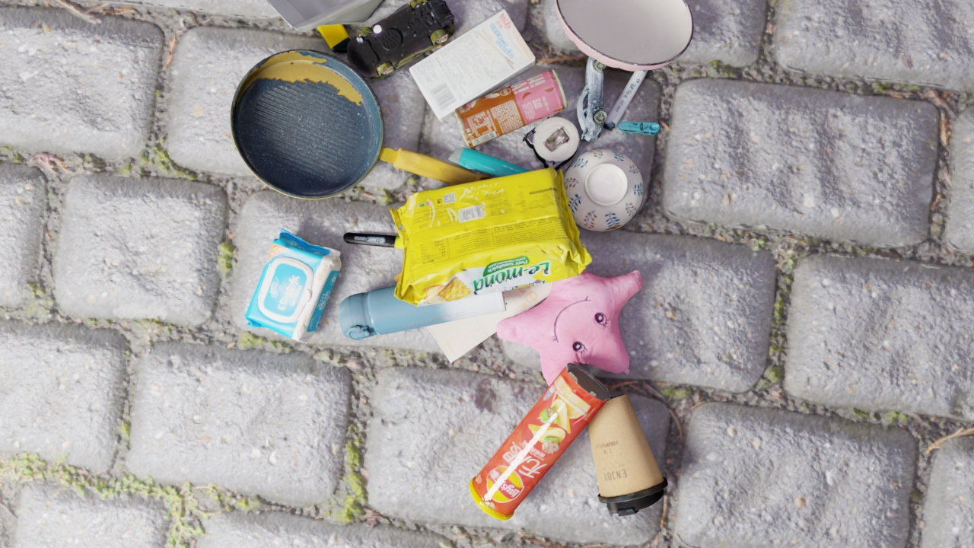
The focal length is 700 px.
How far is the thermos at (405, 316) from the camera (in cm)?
92.9
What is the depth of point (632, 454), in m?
0.868
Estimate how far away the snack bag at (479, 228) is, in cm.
89.6
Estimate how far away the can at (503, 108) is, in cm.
94.1
